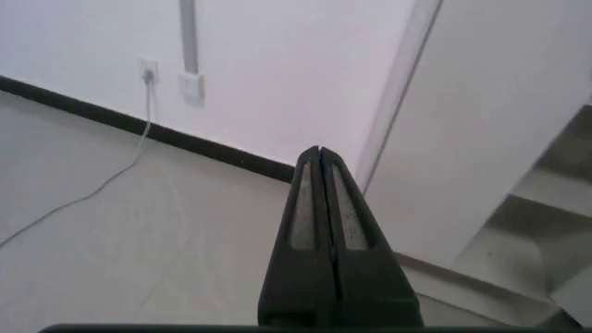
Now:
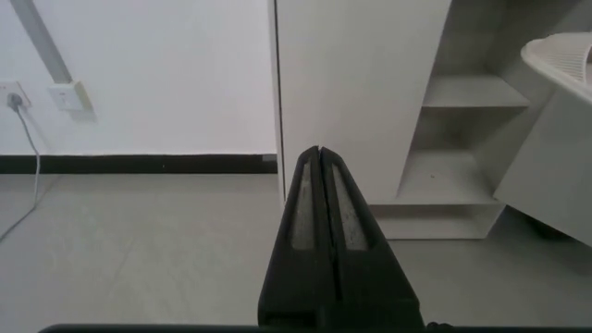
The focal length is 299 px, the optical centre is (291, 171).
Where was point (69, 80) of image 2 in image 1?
[196, 72]
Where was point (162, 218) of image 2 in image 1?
[233, 209]
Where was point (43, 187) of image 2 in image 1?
[143, 148]
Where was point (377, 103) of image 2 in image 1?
[468, 183]
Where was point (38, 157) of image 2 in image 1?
[148, 123]
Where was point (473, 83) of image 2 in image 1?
[563, 185]
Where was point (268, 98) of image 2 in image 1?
[358, 134]
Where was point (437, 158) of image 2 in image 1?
[500, 238]
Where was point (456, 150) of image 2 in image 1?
[522, 236]
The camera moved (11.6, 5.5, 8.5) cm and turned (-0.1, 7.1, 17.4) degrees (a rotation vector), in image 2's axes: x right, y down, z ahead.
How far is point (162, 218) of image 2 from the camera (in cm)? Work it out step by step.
In image 1: (233, 209)
Lens distortion: small
Corrected for the turn = (233, 209) rotated by (0.1, -7.1, -17.4) degrees = (209, 231)
Parallax in x = 209 - 162 = 47 px
Pixels from centre = 209 - 291 = -82 px
Depth = (focal length × move right - pixels from centre × move ahead) / parallax = (299 × 11.6 - (-82) × 8.5) / 47 = (3468.4 - (-697)) / 47 = 4165.4 / 47 = 88.6 cm
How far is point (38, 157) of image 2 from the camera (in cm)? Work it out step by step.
In image 1: (148, 123)
Lens distortion: small
Corrected for the turn = (148, 123) rotated by (0.1, -7.1, -17.4) degrees = (91, 173)
Parallax in x = 91 - 38 = 53 px
Pixels from centre = 91 - 291 = -200 px
Depth = (focal length × move right - pixels from centre × move ahead) / parallax = (299 × 11.6 - (-200) × 8.5) / 53 = (3468.4 - (-1700)) / 53 = 5168.4 / 53 = 97.5 cm
